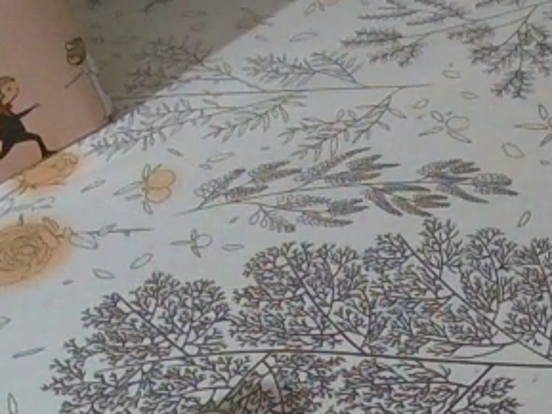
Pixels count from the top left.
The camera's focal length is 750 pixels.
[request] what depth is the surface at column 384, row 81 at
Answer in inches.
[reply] 11.4 inches.
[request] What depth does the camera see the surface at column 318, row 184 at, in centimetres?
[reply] 25.6 centimetres.
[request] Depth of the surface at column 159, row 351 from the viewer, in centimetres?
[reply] 22.1 centimetres.
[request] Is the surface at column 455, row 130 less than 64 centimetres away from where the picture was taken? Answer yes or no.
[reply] Yes.
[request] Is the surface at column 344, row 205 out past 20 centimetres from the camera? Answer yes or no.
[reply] Yes.
